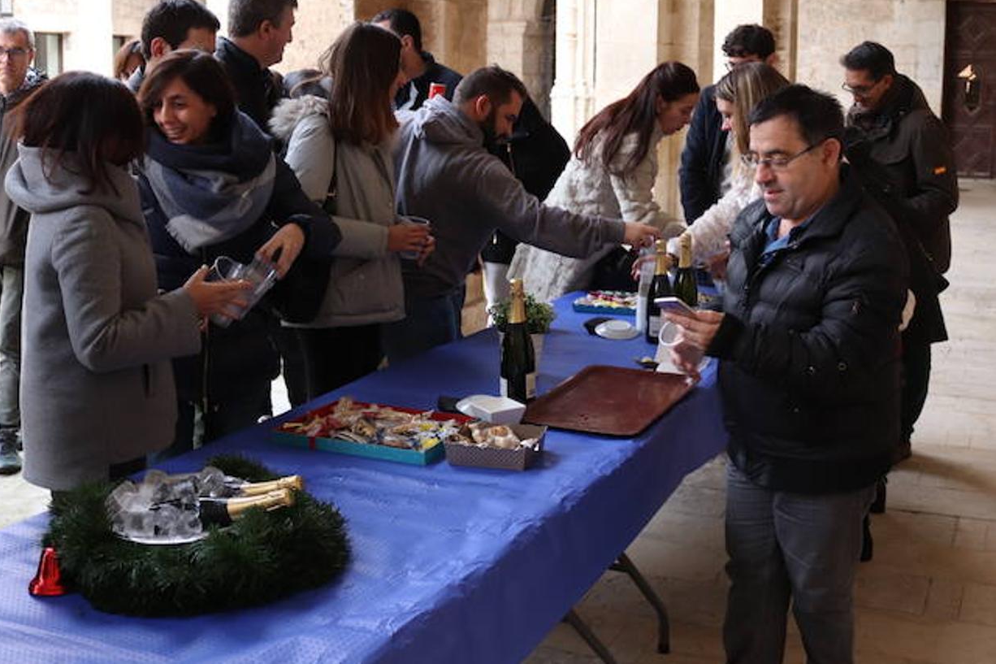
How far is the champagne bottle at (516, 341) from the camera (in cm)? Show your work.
Endpoints: (519, 280), (518, 402)
Physical size ≈ 29.0 cm
Apparent size = √((519 - 518)² + (402 - 280)²) = 122 px
Focal length ≈ 1340 px
Distance from the camera = focal length × physical size / apparent size = 1340 × 29.0 / 122 = 318.5 cm
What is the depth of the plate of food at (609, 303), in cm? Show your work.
Endpoints: (572, 302), (636, 304)
Physical size ≈ 21.4 cm
Apparent size = √((636 - 572)² + (304 - 302)²) = 64 px
Distance from the camera = focal length × physical size / apparent size = 1340 × 21.4 / 64 = 448.1 cm
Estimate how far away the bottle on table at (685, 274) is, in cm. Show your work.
Endpoints: (685, 232), (691, 307)
Physical size ≈ 21.7 cm
Apparent size = √((691 - 685)² + (307 - 232)²) = 75 px
Distance from the camera = focal length × physical size / apparent size = 1340 × 21.7 / 75 = 387.7 cm
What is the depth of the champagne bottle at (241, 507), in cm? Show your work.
Endpoints: (199, 514), (294, 502)
Physical size ≈ 14.8 cm
Apparent size = √((294 - 199)² + (514 - 502)²) = 96 px
Distance from the camera = focal length × physical size / apparent size = 1340 × 14.8 / 96 = 206.6 cm
